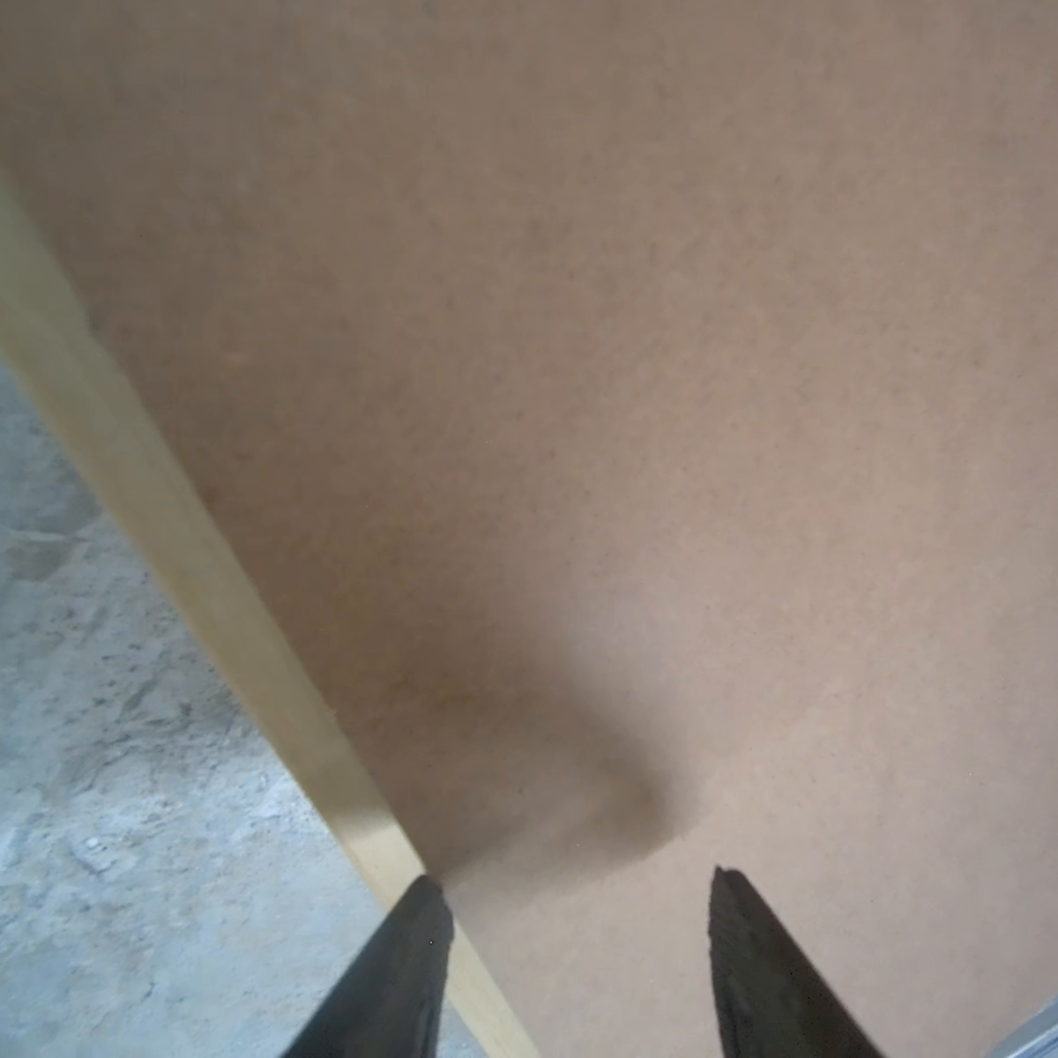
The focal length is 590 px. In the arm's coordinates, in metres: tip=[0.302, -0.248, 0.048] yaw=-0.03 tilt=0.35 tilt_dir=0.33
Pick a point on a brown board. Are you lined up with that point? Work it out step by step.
Brown board: at (797, 409)
Going straight down, the gripper lands at: (560, 851)
Gap right in the image ≈ 0.039 m
Gap up in the image ≈ 0.069 m
Image right, in the arm's axes = (cos(yaw), sin(yaw)) = (cos(-0.03), sin(-0.03)) = (1.000, -0.030)
Image up, in the arm's axes = (-sin(yaw), cos(yaw)) = (0.030, 1.000)
Move = gap right × image right + gap up × image up = 0.039 × (1.000, -0.030) + 0.069 × (0.030, 1.000) = (0.041, 0.068) m
Target = tip + move = (0.302, -0.248) + (0.041, 0.068) = (0.343, -0.180) m
Length of the move = √(0.041² + 0.068²) = 0.079 m
Lined up (within 0.02 m)? 0.079 ≥ 0.02, so no
